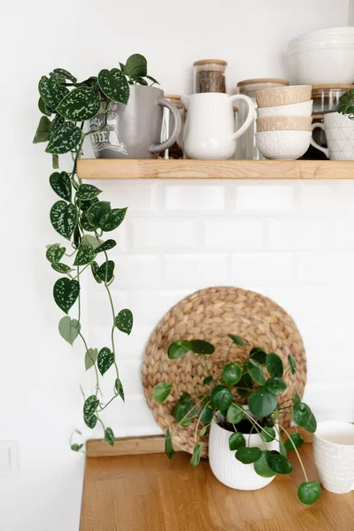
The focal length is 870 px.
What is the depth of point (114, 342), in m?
1.82
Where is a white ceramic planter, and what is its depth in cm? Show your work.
Location: (231, 464)
Endpoints: (210, 430), (262, 488)
Size in pixels = √((262 - 210)² + (488 - 430)²) = 78 px
Real size ≈ 15.3 cm
Depth = focal length × real size / size in pixels = 870 × 15.3 / 78 = 170.7 cm
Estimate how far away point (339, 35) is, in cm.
160.8
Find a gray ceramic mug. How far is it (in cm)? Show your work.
Location: (134, 126)
Endpoints: (94, 149), (173, 104)
Size in pixels = √((173 - 94)² + (149 - 104)²) = 91 px
Real size ≈ 16.1 cm
Depth = focal length × real size / size in pixels = 870 × 16.1 / 91 = 153.9 cm
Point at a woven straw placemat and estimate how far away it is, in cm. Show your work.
Location: (215, 329)
Endpoints: (144, 389), (284, 311)
Size in pixels = √((284 - 144)² + (389 - 311)²) = 160 px
Real size ≈ 33.4 cm
Depth = focal length × real size / size in pixels = 870 × 33.4 / 160 = 181.6 cm
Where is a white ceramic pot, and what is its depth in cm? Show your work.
Location: (212, 125)
Endpoints: (194, 157), (235, 94)
Size in pixels = √((235 - 194)² + (157 - 94)²) = 75 px
Real size ≈ 13.8 cm
Depth = focal length × real size / size in pixels = 870 × 13.8 / 75 = 160.1 cm
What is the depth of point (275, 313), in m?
1.82
